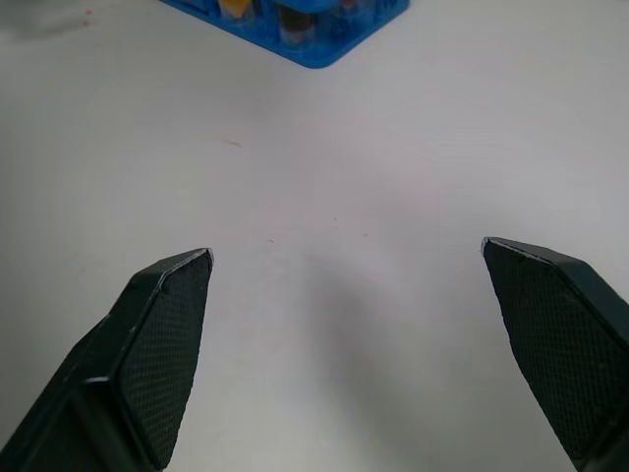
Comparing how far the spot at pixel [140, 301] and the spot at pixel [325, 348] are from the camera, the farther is the spot at pixel [325, 348].
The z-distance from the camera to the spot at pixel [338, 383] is 6.1 inches.
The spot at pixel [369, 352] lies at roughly 6.3 inches from the camera.
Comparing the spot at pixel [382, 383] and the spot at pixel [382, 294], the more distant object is the spot at pixel [382, 294].
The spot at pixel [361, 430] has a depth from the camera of 5.6 inches.
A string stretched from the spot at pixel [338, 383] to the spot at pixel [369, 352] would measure 0.7 inches.
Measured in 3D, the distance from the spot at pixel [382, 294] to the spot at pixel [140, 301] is 4.9 inches.
